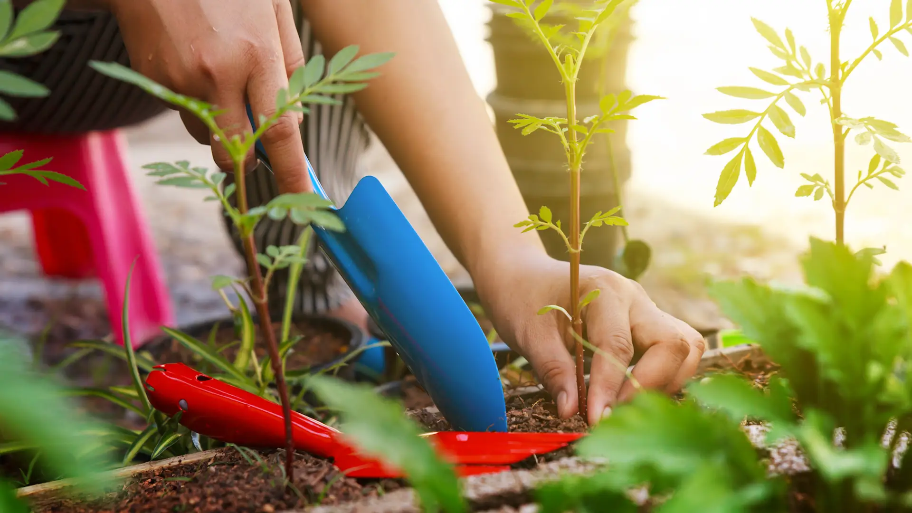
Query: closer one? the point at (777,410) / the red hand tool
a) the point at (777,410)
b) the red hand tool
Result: a
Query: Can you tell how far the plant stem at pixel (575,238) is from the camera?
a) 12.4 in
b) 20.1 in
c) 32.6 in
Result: b
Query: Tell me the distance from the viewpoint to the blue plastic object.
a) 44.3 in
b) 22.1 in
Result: b
